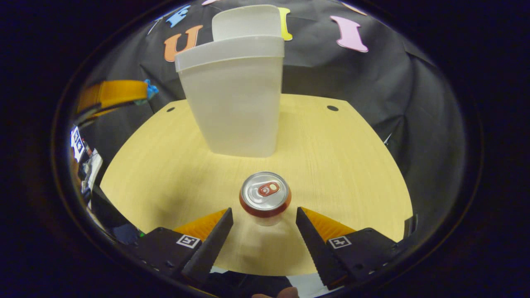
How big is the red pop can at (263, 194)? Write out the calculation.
Real span ≈ 5.7 cm
Opposite edges: (239, 199), (289, 189)
Apparent span = sqrt((289 - 239)^2 + (199 - 189)^2) = 51 px
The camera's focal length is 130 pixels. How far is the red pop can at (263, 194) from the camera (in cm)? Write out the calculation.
Depth = focal length * real span / apparent span = 130 * 5.7 / 51 = 14.5 cm
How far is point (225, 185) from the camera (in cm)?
26.2
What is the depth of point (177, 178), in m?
0.268
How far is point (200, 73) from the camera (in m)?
0.158
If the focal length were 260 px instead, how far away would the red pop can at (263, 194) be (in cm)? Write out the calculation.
Depth = focal length * real span / apparent span = 260 * 5.7 / 51 = 29.1 cm
